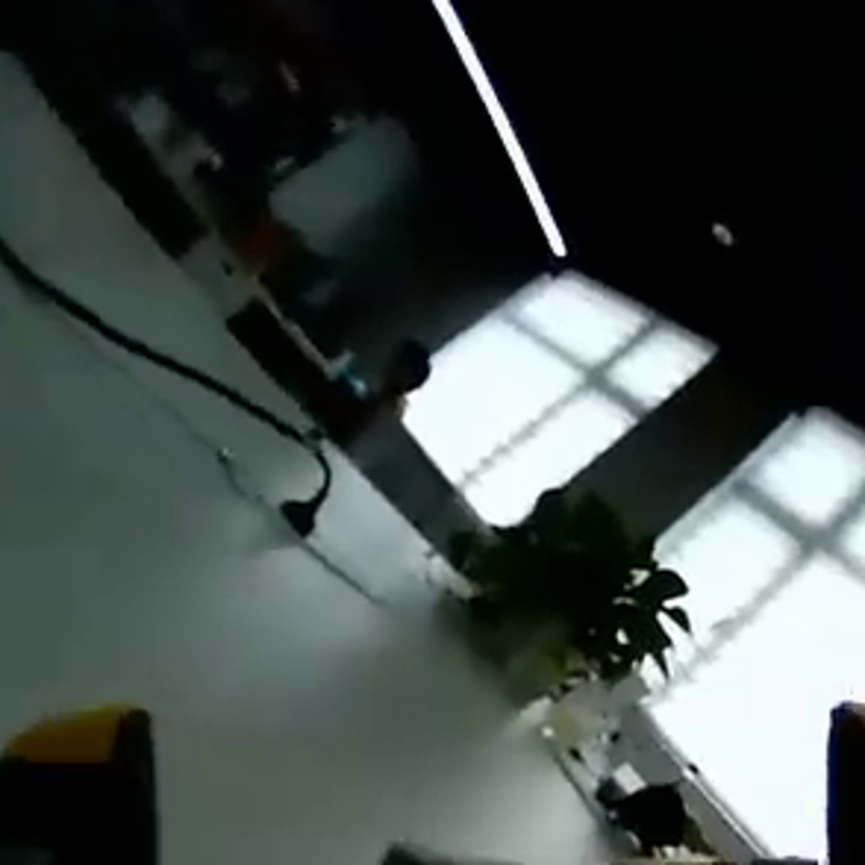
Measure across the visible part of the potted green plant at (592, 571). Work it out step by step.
Physical size ≈ 25.2 cm
Opposite edges: (535, 636), (628, 530)
Size in the image = √((628 − 535)² + (636 − 530)²) = 141 px
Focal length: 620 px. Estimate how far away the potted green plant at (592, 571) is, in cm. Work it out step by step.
Depth = focal length × physical size / size in the image = 620 × 25.2 / 141 = 110.8 cm
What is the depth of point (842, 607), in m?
2.33
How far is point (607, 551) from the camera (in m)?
1.07
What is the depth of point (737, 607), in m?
2.56
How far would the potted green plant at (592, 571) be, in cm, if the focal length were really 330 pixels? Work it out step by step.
Depth = focal length × physical size / size in the image = 330 × 25.2 / 141 = 59.0 cm
